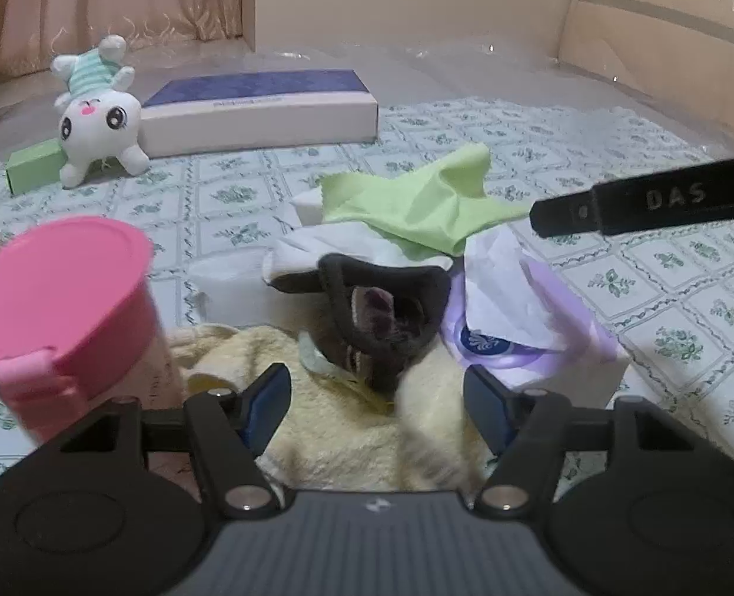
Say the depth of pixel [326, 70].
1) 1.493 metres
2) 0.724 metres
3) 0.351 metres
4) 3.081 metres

2)

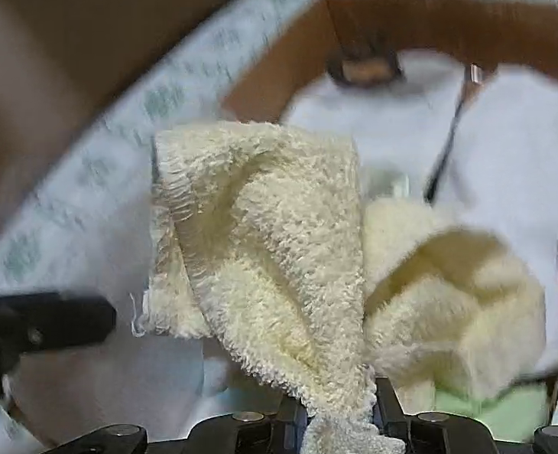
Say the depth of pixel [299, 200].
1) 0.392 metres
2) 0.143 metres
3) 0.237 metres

2)

